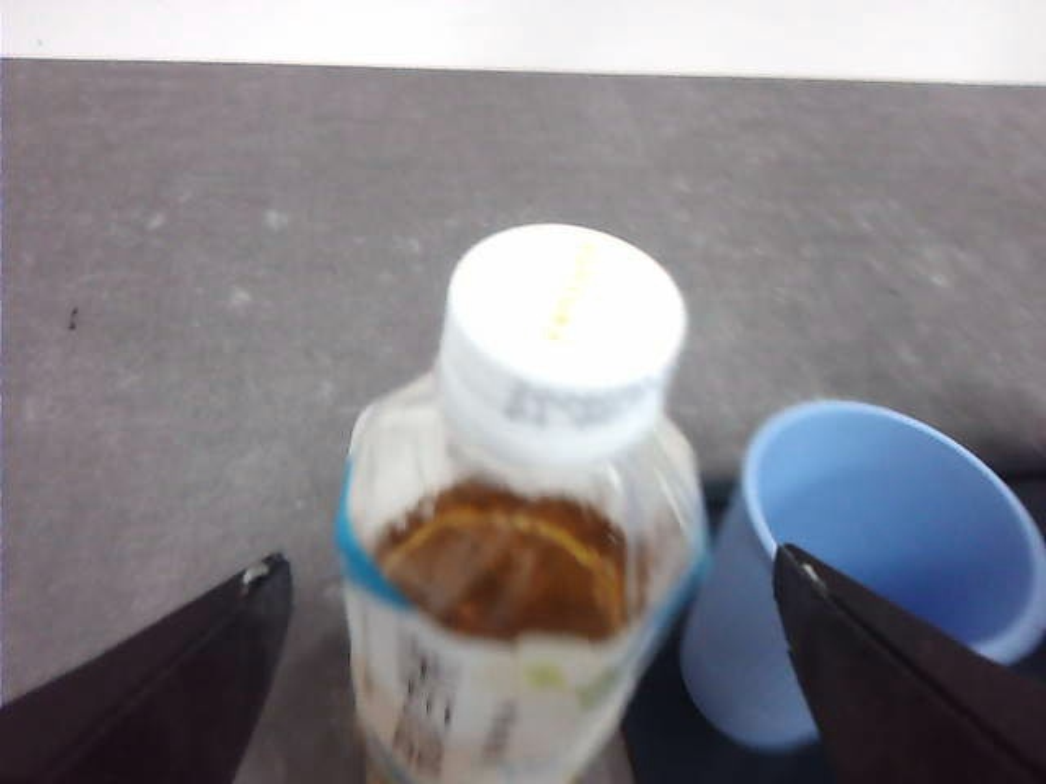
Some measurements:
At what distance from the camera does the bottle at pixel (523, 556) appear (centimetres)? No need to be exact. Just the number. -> 12
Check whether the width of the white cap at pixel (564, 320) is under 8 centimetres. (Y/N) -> Y
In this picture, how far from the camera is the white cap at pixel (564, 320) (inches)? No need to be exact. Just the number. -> 4
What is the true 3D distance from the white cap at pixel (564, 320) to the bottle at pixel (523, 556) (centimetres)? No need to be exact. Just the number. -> 4
